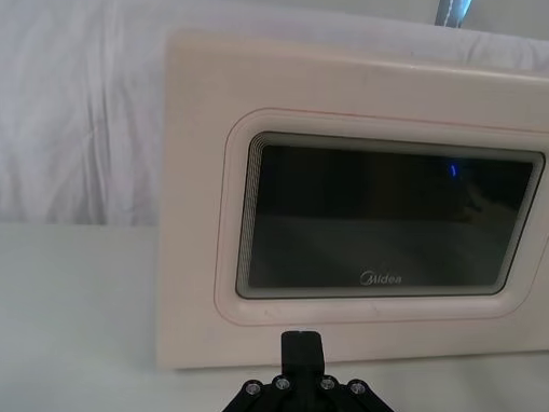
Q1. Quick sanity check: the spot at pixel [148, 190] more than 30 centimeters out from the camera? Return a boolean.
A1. True

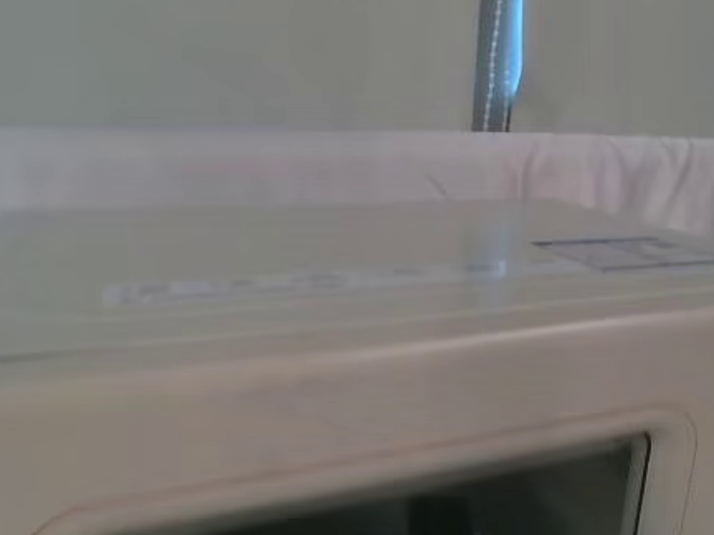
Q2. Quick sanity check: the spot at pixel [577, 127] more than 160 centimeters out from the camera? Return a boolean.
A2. False

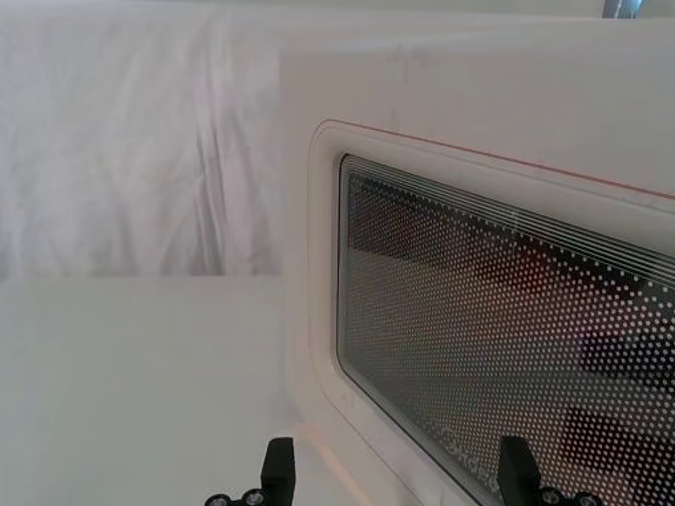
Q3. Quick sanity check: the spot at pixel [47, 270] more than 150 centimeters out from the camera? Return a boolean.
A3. False

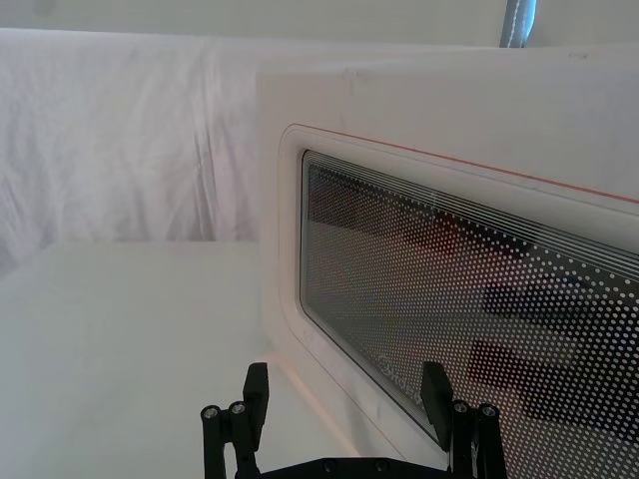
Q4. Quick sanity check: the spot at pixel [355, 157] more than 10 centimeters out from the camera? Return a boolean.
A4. True

